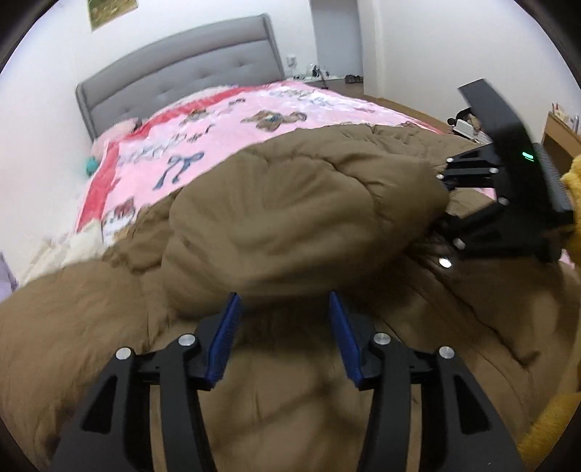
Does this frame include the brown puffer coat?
yep
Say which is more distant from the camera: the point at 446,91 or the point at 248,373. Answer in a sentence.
The point at 446,91 is the more distant one.
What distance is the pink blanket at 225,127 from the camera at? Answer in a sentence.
That's 0.693 m.
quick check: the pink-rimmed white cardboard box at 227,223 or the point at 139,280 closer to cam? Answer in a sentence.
This photo doesn't show any pink-rimmed white cardboard box.
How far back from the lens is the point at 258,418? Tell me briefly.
About 0.119 m.
